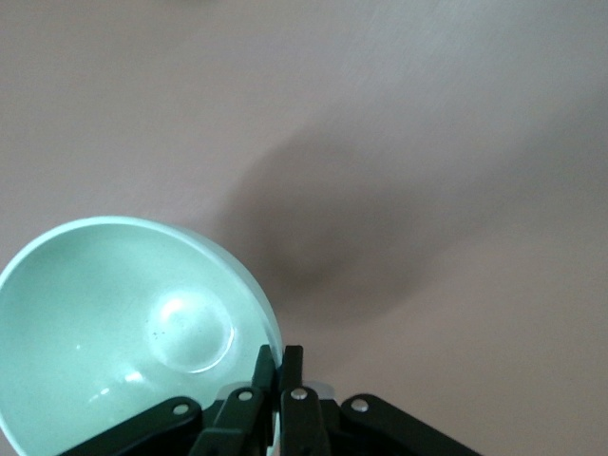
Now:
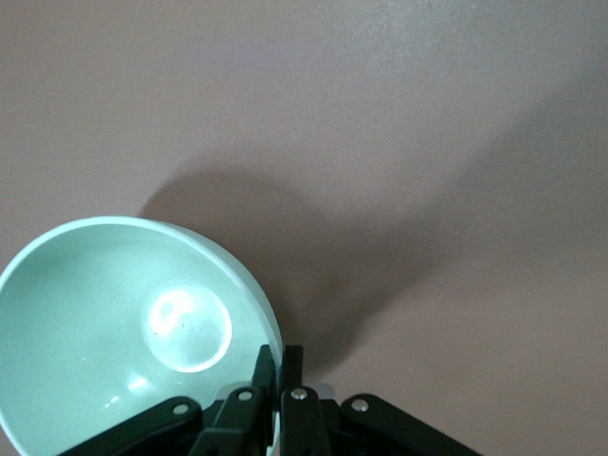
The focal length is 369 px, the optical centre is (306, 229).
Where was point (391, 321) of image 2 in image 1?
hidden
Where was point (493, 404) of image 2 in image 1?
out of view
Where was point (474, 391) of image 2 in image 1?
out of view
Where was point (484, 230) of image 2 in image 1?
hidden
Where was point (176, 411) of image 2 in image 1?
on the gripper
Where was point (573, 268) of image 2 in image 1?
hidden
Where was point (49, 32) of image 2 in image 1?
hidden
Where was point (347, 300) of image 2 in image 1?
hidden
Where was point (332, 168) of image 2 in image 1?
hidden
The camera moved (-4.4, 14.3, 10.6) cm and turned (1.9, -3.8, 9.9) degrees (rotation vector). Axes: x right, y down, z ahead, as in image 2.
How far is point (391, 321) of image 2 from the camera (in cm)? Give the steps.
In image 1: hidden, so can't triangulate
Depth ≈ 19.4 cm
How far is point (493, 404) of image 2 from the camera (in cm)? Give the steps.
In image 1: out of view, so can't triangulate
Depth ≈ 19.5 cm
